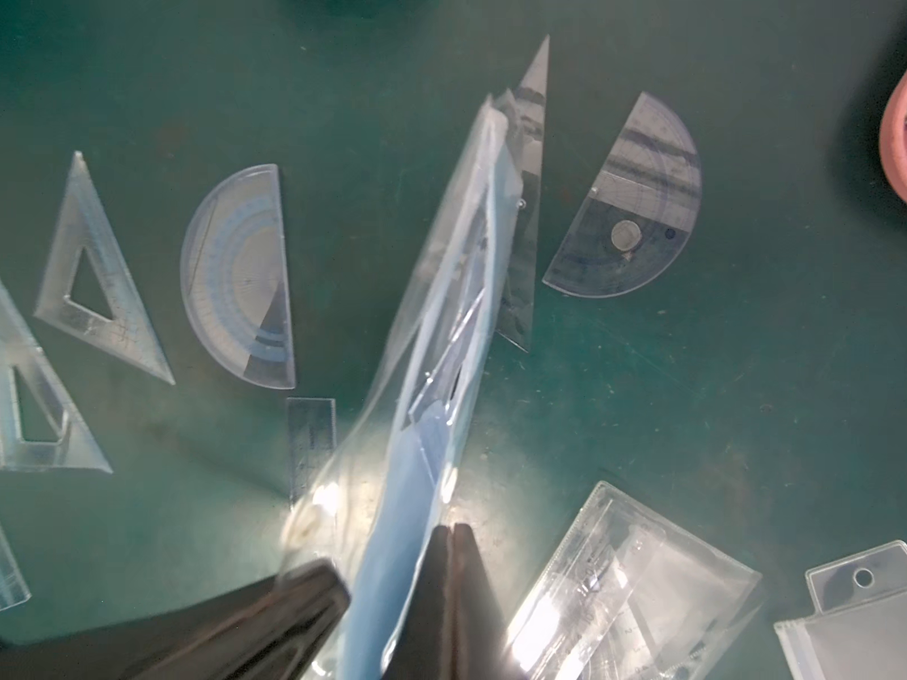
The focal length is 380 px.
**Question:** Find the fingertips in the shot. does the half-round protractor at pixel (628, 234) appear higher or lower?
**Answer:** higher

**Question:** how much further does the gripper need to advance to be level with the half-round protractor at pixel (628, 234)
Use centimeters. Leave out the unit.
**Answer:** 11

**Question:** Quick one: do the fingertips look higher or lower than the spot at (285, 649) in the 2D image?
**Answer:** higher

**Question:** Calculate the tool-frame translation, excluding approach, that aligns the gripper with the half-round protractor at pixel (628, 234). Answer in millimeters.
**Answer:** 82 right, 46 up

